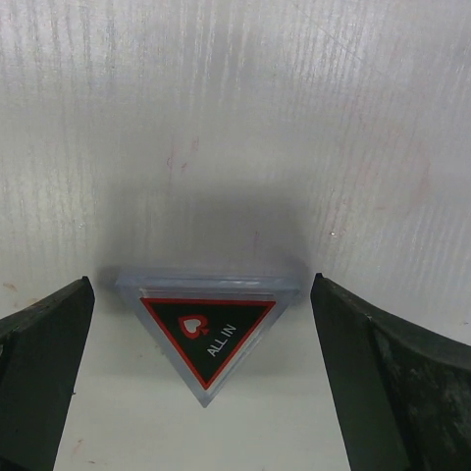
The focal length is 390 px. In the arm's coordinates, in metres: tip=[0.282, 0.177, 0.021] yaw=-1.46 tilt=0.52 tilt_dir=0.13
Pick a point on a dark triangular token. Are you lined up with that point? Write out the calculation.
Dark triangular token: at (207, 331)
Where the gripper would land: (202, 285)
Offset right in the image ≈ 0.002 m
Offset up in the image ≈ -0.020 m
Image right, in the arm's axes = (cos(yaw), sin(yaw)) = (cos(-1.46), sin(-1.46)) = (0.111, -0.994)
Image up, in the arm's axes = (-sin(yaw), cos(yaw)) = (0.994, 0.111)
Move = offset right · image right + offset up · image up = 0.002 · (0.111, -0.994) + (-0.020) · (0.994, 0.111) = (-0.020, -0.004) m
New position = tip + move = (0.282, 0.177) + (-0.020, -0.004) = (0.262, 0.173) m
Length of the move = √((-0.020)² + (-0.004)²) = 0.02040 m
Lined up (within 0.02 m)? 0.02040 ≥ 0.02, so no
